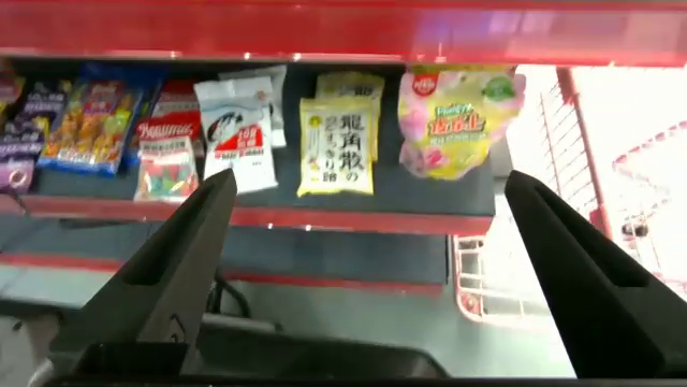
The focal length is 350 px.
The span of the yellow packet from edge to edge is 12 centimeters.
In the real world, the longest dimension of the yellow packet is about 18 centimeters.
